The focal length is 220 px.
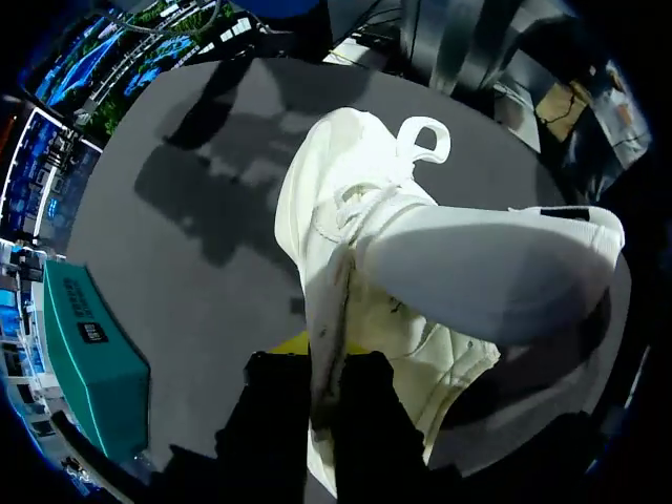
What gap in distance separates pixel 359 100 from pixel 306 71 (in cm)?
12.7

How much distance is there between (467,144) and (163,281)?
1.566 ft

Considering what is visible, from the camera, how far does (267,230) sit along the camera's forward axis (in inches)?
9.81

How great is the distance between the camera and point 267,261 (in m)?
0.243

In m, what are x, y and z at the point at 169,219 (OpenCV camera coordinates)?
(-0.242, -0.048, 0.273)

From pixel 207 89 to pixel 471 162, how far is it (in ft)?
1.652

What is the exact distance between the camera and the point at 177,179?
0.284 metres

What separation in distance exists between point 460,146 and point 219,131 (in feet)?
1.180

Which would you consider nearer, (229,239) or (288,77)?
(229,239)

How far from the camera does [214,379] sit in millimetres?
228

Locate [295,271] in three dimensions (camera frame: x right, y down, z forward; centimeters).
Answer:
(-3.6, 2.2, 23.8)

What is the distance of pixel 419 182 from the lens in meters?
0.238

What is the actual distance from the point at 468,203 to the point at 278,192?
0.759 feet

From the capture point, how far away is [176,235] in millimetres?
266

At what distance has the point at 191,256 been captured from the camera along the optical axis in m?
0.257

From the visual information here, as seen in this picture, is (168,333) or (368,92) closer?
(168,333)

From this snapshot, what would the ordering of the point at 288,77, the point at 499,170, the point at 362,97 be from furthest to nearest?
the point at 288,77, the point at 362,97, the point at 499,170

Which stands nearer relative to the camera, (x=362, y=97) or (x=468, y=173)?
(x=468, y=173)

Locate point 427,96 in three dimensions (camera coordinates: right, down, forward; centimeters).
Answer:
(15.4, -24.2, 25.9)

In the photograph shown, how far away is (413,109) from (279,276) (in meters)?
0.291

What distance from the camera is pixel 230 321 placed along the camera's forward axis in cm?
23.8

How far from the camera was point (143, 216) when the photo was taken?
0.930 ft

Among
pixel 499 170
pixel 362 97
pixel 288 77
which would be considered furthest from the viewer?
pixel 288 77
